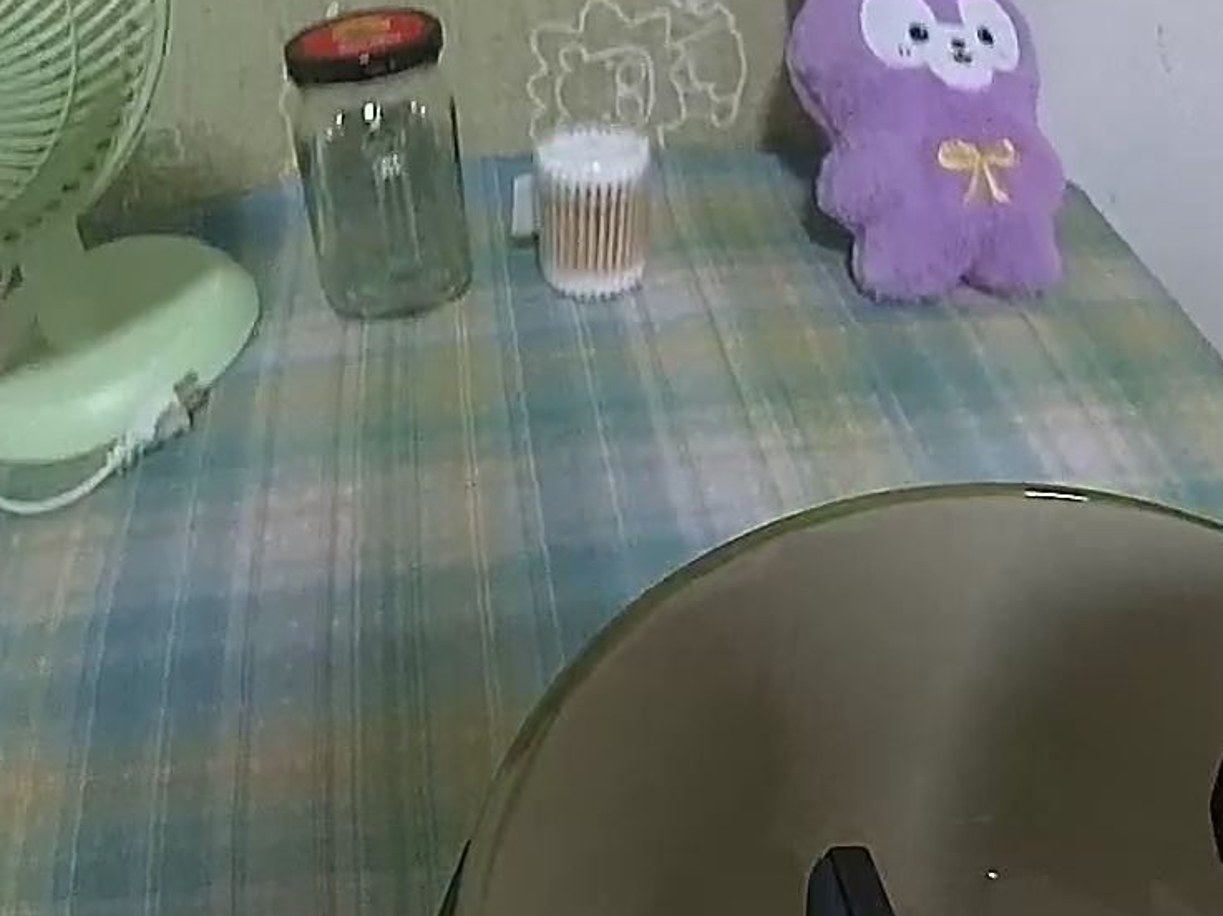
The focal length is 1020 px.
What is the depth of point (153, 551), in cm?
37.9
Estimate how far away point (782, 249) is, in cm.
52.3
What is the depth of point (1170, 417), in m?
0.45
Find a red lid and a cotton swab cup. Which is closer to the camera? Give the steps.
Red lid: at (367, 43), depth ≈ 37.9 cm
Cotton swab cup: at (594, 211), depth ≈ 44.8 cm
Depths: 37.9 < 44.8
Closer to the camera: red lid
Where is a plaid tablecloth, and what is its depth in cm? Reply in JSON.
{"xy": [321, 609], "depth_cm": 36.3}
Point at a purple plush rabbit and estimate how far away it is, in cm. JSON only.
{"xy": [935, 112], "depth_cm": 44.6}
